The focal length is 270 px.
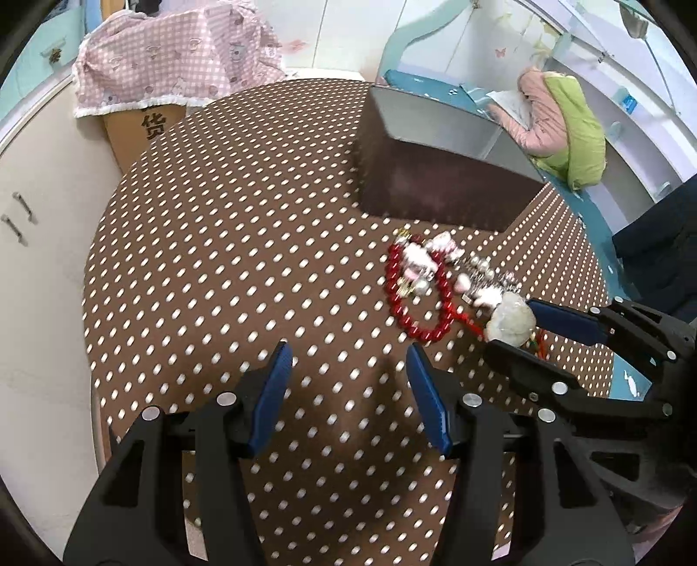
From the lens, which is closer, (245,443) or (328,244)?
(245,443)

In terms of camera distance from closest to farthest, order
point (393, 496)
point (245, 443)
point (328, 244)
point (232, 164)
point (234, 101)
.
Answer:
point (245, 443)
point (393, 496)
point (328, 244)
point (232, 164)
point (234, 101)

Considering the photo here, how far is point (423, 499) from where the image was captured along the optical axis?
0.345 ft

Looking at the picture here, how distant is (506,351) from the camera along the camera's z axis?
0.354 ft

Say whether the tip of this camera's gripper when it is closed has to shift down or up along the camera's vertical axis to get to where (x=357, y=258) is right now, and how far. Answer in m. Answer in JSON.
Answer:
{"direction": "up", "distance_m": 0.049}

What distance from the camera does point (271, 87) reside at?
0.290 m

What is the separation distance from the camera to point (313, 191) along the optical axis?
19.7 centimetres

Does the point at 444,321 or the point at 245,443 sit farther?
the point at 444,321

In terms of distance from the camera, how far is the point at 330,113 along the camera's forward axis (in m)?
0.267

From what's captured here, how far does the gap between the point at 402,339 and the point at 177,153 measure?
0.836ft

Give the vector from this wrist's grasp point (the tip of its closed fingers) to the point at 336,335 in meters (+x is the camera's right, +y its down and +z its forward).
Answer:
(-0.006, -0.004, 0.015)

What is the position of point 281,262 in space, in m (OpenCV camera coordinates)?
(-0.042, -0.011, 0.161)

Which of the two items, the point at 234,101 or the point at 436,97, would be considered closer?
the point at 234,101

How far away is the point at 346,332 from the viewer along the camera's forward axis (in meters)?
0.148

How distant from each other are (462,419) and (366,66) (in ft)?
5.526

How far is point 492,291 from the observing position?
171 millimetres

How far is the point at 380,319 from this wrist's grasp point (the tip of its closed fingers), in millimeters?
33

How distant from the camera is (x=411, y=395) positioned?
136mm

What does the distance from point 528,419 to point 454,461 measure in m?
0.081

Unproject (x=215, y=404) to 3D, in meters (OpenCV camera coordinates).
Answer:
(-0.042, 0.040, 0.070)

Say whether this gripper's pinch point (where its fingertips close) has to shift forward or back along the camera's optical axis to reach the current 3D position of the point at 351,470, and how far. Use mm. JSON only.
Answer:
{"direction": "back", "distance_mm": 21}

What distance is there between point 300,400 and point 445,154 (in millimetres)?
165

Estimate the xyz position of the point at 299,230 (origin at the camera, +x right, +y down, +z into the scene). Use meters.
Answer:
(-0.034, -0.034, 0.178)

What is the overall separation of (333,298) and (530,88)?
5.079ft

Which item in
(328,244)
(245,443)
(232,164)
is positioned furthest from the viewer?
(232,164)

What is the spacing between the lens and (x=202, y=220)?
0.165 metres

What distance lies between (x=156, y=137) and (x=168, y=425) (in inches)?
40.66
